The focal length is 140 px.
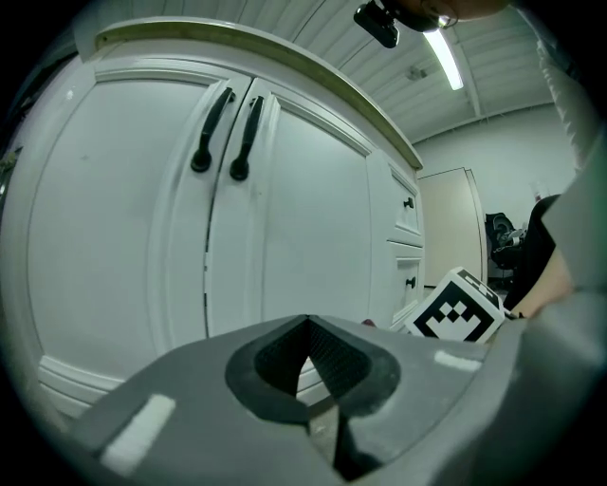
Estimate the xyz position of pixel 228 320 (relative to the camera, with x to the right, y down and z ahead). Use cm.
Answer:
(-6.8, 7.0, 11.2)

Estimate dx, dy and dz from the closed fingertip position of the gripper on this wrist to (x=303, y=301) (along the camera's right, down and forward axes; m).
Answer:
(-0.007, 0.014, 0.048)

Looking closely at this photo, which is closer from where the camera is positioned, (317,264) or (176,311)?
(176,311)

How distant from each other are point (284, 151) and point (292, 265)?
13.7cm

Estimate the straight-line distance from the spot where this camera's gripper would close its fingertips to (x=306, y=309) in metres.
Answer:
0.055

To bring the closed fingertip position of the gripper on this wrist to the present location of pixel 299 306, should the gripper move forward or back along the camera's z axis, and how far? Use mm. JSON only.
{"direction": "forward", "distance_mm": 44}

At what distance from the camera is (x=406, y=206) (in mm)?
346

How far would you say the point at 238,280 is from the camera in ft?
0.396

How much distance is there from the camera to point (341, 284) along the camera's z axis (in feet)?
0.632

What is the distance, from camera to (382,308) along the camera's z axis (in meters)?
0.248

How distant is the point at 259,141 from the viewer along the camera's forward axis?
13.7cm

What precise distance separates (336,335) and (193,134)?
0.690 feet

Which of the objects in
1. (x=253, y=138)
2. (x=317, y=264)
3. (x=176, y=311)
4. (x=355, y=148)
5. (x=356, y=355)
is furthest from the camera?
(x=355, y=148)

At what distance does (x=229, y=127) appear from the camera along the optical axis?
0.120 metres

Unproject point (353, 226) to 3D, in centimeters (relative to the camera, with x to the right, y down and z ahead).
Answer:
(7.8, -2.6, 21.3)

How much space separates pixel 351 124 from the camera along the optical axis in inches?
9.36

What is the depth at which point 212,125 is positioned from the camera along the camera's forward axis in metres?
0.092

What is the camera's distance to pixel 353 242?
0.210 metres

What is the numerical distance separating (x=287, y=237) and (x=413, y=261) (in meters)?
0.396

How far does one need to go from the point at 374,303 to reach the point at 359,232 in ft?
0.440

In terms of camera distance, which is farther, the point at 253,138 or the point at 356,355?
the point at 253,138

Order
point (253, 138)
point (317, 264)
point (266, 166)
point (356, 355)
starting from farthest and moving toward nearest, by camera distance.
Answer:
point (317, 264) → point (266, 166) → point (253, 138) → point (356, 355)

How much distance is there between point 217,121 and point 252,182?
0.069 metres

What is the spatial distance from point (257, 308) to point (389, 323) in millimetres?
289

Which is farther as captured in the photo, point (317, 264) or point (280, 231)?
point (317, 264)

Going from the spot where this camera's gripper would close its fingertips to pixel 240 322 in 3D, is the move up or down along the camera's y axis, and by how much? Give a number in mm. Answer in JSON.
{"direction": "down", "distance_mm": 21}

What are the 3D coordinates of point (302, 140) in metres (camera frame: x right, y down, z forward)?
(-0.001, -0.142, 0.174)
